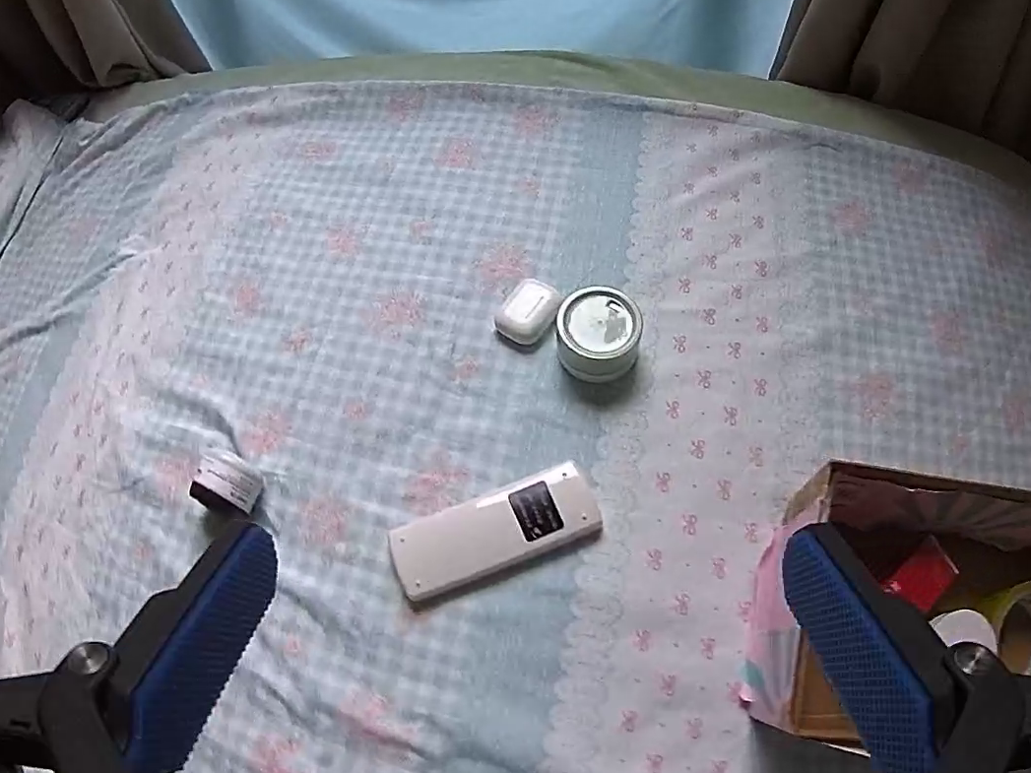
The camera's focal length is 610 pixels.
| the white remote at column 543, row 512 width estimate | 0.054 meters |
| the white remote at column 543, row 512 actual length | 0.155 meters |
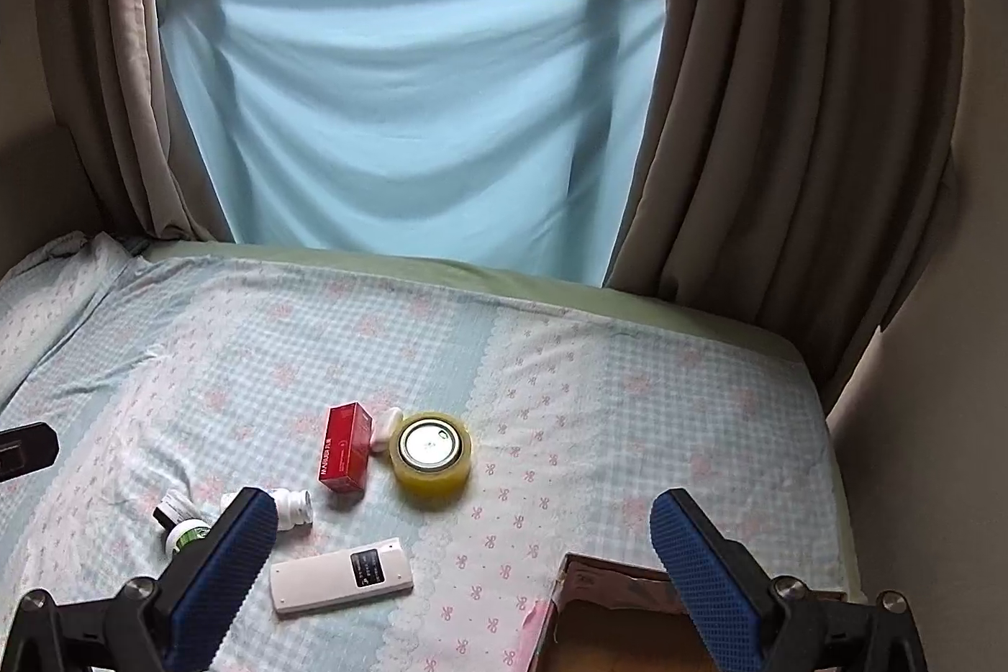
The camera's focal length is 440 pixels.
| the box at column 351, row 426 width estimate | 0.055 meters |
